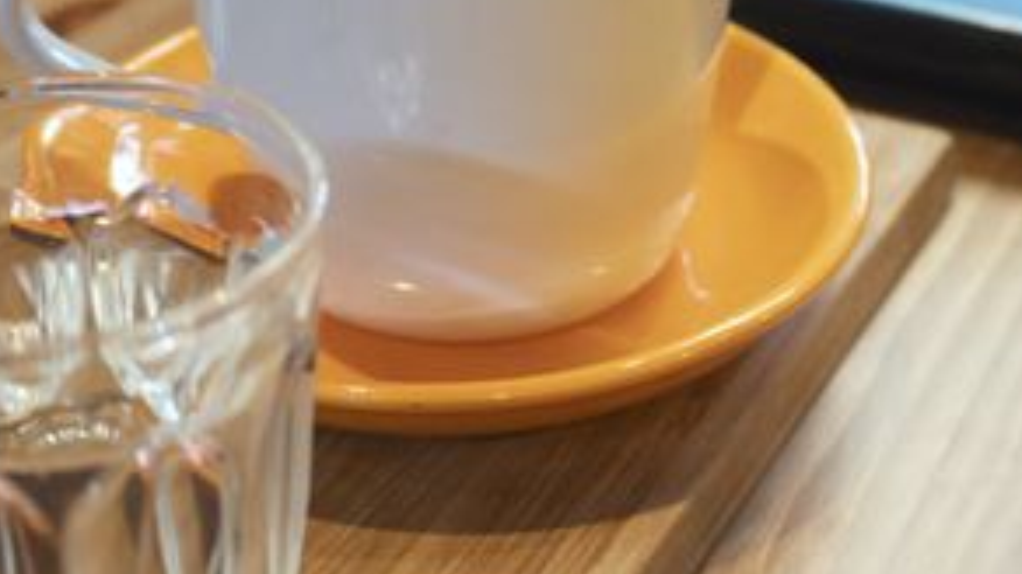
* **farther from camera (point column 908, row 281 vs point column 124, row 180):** point column 908, row 281
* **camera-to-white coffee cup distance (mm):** 469
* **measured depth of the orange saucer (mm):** 508
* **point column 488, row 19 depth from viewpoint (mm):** 466
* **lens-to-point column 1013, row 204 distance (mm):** 571
